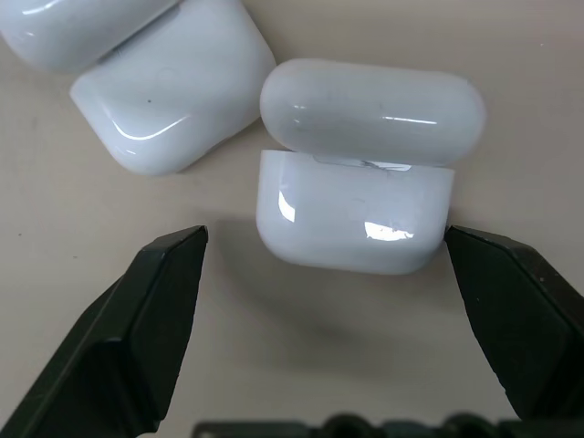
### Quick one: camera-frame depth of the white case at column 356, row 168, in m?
About 0.084 m from the camera.

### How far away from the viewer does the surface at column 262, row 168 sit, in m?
About 0.095 m from the camera.

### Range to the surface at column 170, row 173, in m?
0.096 m, roughly.

